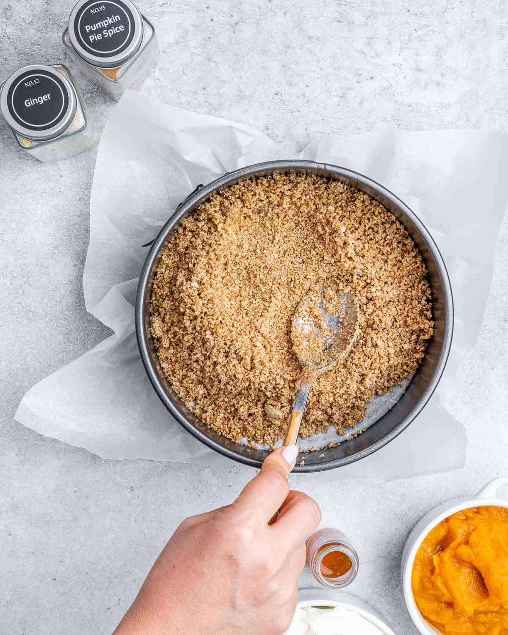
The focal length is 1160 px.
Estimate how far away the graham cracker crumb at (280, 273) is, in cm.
73.1
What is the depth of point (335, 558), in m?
0.769
